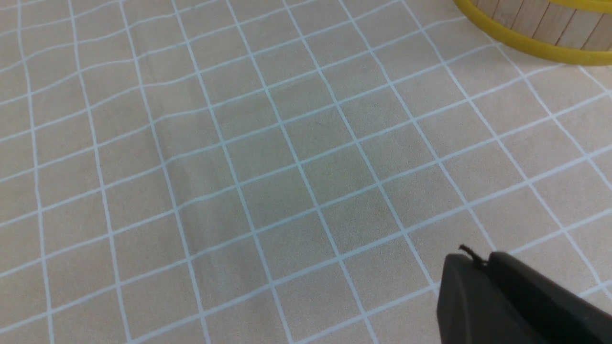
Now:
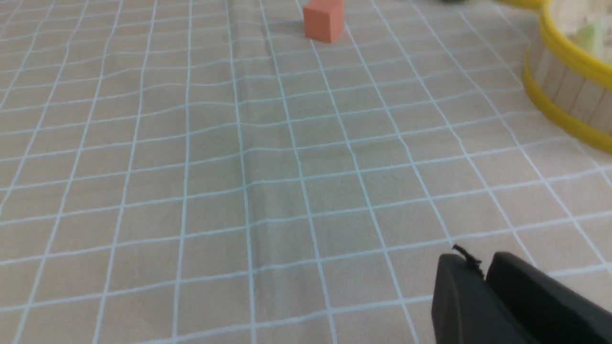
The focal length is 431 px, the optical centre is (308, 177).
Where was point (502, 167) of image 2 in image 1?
[426, 91]
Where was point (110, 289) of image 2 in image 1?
[53, 306]
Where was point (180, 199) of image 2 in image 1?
[99, 191]
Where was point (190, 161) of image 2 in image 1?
[98, 143]
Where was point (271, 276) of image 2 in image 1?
[210, 259]
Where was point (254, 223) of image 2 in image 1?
[181, 205]
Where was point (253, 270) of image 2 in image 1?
[191, 257]
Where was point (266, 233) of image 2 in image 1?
[197, 213]
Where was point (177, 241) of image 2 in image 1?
[106, 240]
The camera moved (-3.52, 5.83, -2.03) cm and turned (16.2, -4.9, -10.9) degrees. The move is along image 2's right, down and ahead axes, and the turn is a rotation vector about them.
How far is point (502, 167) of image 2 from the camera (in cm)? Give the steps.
Match in image 1: (426, 91)
Lens distortion: small
Without the rotation = (426, 91) rotated by (-16.2, 4.9, 10.9) degrees = (468, 241)
Disparity in y = 241 - 167 = 74 px
Pixels from centre = 241 - 177 = 64 px
Depth = (focal length · move down - pixels from centre · move ahead) / disparity = (431 · 5.83 - 64 · (-2.03)) / 74 = (2512.73 - (-129.92)) / 74 = 2642.65 / 74 = 35.7 cm
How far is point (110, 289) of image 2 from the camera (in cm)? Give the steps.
Match in image 1: (53, 306)
Lens distortion: small
Without the rotation = (53, 306) rotated by (-16.2, 4.9, 10.9) degrees = (42, 389)
Disparity in y = 389 - 289 = 100 px
Pixels from centre = 389 - 177 = 212 px
Depth = (focal length · move down - pixels from centre · move ahead) / disparity = (431 · 5.83 - 212 · (-2.03)) / 100 = (2512.73 - (-430.36)) / 100 = 2943.09 / 100 = 29.4 cm
